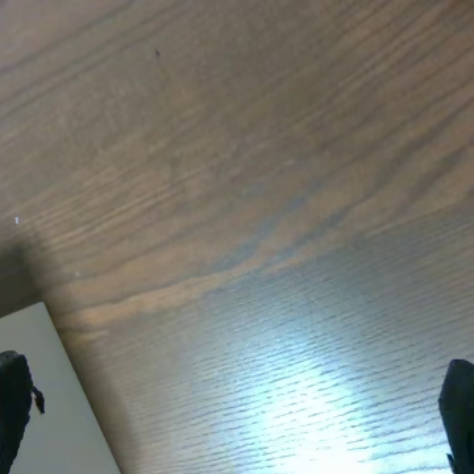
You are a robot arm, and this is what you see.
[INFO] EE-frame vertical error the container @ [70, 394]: Down 19.8 centimetres
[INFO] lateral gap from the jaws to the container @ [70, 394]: Left 13.5 centimetres
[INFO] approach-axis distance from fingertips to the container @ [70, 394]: 19.5 centimetres
